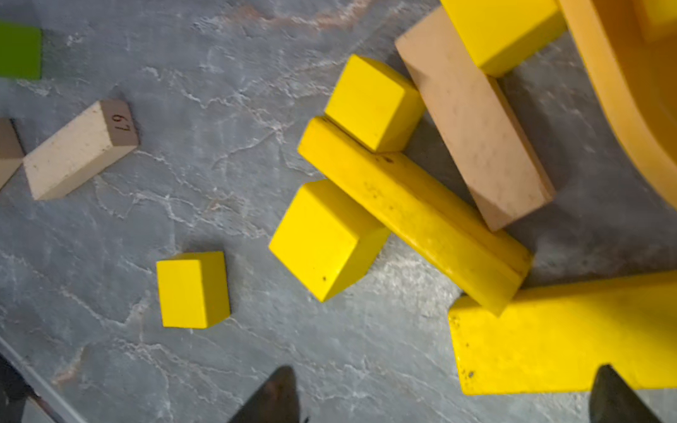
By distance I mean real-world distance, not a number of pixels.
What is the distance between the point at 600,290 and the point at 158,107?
0.225 meters

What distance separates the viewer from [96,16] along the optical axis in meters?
0.264

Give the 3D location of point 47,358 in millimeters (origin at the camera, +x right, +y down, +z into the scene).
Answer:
(-173, 81, 328)

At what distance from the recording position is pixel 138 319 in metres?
0.276

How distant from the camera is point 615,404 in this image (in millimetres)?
82

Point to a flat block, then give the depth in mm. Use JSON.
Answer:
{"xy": [598, 332], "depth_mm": 127}

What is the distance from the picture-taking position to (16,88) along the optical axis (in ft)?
1.031

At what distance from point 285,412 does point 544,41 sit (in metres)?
0.124

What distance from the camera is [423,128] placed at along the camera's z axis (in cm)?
16.5

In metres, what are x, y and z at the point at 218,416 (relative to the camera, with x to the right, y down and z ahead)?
(-0.056, 0.094, 0.250)

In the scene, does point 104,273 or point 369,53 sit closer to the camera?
point 369,53

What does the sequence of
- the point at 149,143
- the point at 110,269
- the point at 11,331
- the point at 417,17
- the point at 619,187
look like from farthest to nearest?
the point at 11,331, the point at 110,269, the point at 149,143, the point at 417,17, the point at 619,187

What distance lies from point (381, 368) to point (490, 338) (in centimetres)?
5.9

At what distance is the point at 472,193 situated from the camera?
14.4cm

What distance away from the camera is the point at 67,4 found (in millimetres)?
277

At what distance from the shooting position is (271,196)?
21.2 cm

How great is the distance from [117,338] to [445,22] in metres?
0.249

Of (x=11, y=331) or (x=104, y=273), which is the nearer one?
(x=104, y=273)
